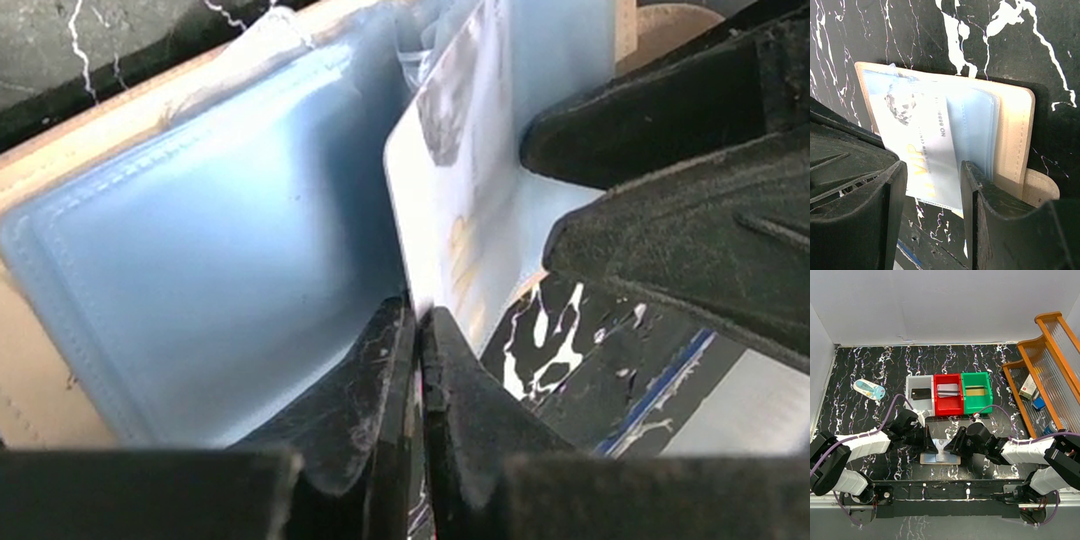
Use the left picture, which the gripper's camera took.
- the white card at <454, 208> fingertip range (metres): 0.022
